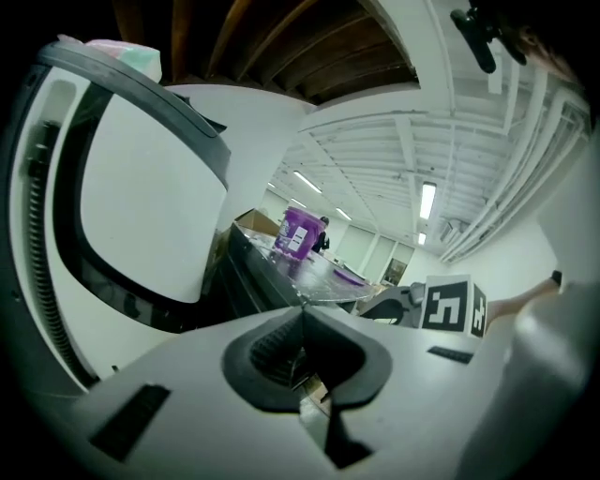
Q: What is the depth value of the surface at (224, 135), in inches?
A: 40.7
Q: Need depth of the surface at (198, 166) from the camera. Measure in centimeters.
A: 17.2
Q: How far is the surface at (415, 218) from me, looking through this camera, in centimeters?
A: 288.6
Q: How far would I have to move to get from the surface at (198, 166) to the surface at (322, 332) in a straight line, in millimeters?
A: 255
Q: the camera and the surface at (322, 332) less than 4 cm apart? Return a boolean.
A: false
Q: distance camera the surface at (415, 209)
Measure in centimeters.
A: 250.1
